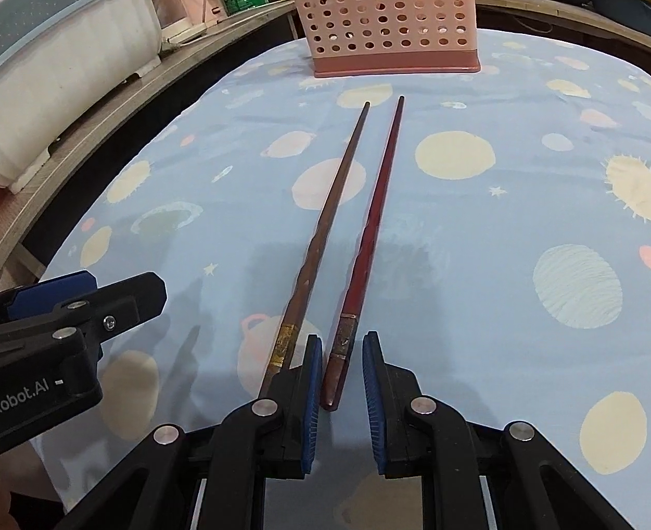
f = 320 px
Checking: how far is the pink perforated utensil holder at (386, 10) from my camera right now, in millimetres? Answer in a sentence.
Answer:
From where the picture was taken, the pink perforated utensil holder at (386, 10) is about 234 millimetres away.
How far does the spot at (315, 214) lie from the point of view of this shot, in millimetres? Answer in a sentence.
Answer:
The spot at (315, 214) is at a depth of 182 millimetres.
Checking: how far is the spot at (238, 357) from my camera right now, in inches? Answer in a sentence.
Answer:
From the lens, the spot at (238, 357) is about 5.6 inches away.
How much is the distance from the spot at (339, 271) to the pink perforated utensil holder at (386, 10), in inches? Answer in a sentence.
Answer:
The spot at (339, 271) and the pink perforated utensil holder at (386, 10) are 10.4 inches apart.
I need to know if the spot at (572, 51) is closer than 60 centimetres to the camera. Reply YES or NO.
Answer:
YES
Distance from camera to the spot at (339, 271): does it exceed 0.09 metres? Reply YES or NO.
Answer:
YES
